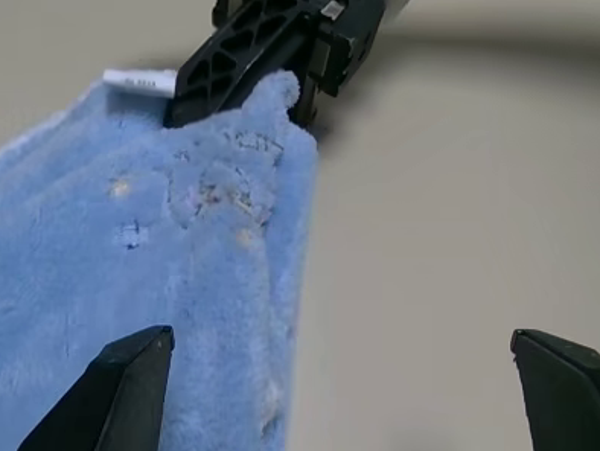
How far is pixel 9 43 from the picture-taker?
37.4 centimetres

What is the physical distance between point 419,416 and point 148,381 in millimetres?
105

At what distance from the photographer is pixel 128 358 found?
0.099 metres

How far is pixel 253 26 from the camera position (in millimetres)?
245

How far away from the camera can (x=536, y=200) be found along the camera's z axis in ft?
0.833

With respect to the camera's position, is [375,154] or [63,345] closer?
[63,345]

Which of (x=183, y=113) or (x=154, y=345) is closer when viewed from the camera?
(x=154, y=345)

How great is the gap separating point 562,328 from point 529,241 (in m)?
0.043

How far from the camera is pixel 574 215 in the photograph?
0.246 m

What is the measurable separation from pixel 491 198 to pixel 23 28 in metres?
0.311

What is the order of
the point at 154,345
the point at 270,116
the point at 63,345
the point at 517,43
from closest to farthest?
the point at 154,345
the point at 63,345
the point at 270,116
the point at 517,43

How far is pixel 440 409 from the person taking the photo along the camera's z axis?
0.184m

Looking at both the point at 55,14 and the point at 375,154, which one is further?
the point at 55,14

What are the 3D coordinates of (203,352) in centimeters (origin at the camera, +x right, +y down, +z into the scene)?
(-2.6, 3.5, 16.1)

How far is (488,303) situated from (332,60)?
0.380ft

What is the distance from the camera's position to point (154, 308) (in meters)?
0.164

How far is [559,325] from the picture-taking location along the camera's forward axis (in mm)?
205

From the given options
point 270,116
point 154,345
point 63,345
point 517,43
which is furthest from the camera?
point 517,43

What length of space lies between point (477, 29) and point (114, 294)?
0.290m

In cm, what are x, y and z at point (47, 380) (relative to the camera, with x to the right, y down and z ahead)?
(-6.7, 4.1, 15.4)

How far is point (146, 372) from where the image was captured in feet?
0.344

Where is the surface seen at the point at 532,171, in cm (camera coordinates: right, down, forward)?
(10.2, -2.3, 26.9)

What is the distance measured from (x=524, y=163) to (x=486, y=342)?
10.4 cm
